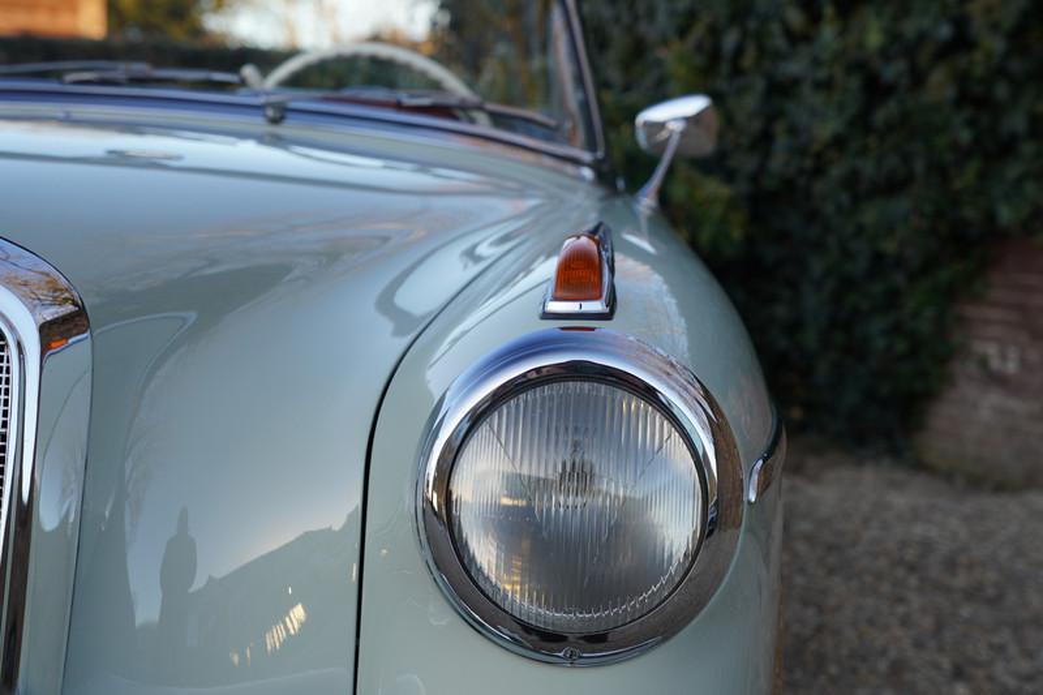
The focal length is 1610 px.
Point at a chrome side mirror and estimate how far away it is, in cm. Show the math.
Location: (674, 136)
Opposite edges: (638, 201), (703, 94)
Apparent size = sqrt((703 - 638)**2 + (201 - 94)**2) = 125 px
Actual size ~ 15.1 cm
Depth = focal length * actual size / apparent size = 1610 * 15.1 / 125 = 194.5 cm
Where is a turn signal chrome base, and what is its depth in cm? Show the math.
Location: (583, 278)
Opposite edges: (570, 317), (601, 224)
Apparent size = sqrt((601 - 570)**2 + (317 - 224)**2) = 98 px
Actual size ~ 7.5 cm
Depth = focal length * actual size / apparent size = 1610 * 7.5 / 98 = 123.2 cm
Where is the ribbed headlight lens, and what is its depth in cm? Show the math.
Location: (576, 506)
Opposite edges: (462, 446), (689, 566)
Apparent size = sqrt((689 - 462)**2 + (566 - 446)**2) = 257 px
Actual size ~ 18.3 cm
Depth = focal length * actual size / apparent size = 1610 * 18.3 / 257 = 114.6 cm
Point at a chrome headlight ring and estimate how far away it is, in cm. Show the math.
Location: (623, 376)
Opposite edges: (550, 329), (618, 660)
Apparent size = sqrt((618 - 550)**2 + (660 - 329)**2) = 338 px
Actual size ~ 24.2 cm
Depth = focal length * actual size / apparent size = 1610 * 24.2 / 338 = 115.3 cm
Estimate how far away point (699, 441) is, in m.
1.151
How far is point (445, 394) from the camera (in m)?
1.182
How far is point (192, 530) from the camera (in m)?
1.192
